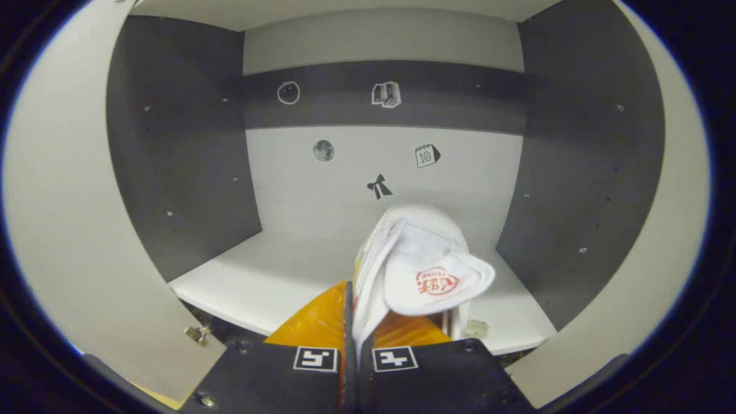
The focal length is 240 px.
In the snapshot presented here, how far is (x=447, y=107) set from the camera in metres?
0.333

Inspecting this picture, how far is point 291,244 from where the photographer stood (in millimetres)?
443

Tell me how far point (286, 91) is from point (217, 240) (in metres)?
0.324

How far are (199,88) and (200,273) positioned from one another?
32.6cm

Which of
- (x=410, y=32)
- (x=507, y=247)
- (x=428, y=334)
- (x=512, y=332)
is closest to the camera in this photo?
(x=428, y=334)

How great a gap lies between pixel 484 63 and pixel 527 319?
17.01 inches

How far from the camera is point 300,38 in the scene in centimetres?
30.5

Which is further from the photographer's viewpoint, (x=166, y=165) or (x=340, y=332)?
(x=166, y=165)

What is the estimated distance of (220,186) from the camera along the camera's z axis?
348 mm

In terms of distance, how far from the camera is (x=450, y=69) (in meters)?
0.302

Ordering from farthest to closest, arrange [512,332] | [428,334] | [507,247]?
[507,247] → [512,332] → [428,334]

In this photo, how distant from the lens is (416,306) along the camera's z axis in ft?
0.366

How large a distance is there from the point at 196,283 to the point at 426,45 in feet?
1.784

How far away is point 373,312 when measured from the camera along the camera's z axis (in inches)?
4.28

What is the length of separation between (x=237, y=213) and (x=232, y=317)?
24.6 centimetres

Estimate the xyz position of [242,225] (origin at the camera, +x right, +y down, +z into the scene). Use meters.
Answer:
(-0.247, 0.046, 0.419)

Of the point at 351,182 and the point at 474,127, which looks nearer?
the point at 474,127

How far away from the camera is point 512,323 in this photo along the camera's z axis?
22.2cm

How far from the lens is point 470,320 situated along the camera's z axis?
24.1 cm

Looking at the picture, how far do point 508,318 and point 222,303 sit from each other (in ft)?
1.184

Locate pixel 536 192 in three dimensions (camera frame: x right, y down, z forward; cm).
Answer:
(25.4, -1.9, 29.2)

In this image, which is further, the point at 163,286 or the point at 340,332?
the point at 163,286

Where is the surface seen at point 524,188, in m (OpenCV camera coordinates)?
(0.262, -0.030, 0.333)
